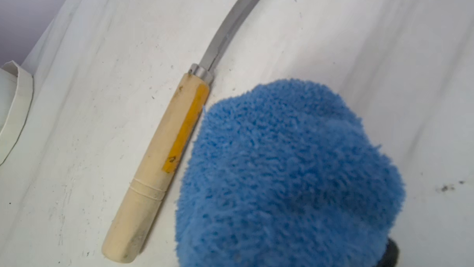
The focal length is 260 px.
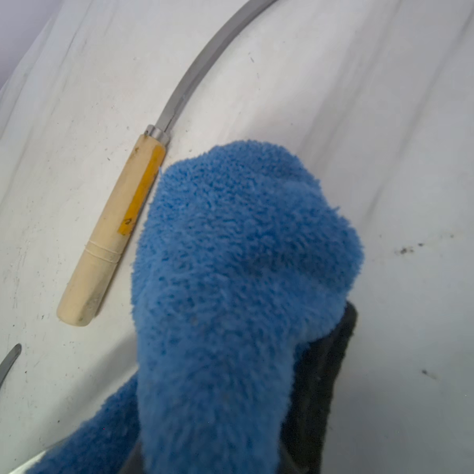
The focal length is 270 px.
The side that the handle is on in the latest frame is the left.
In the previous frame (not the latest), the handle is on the left.
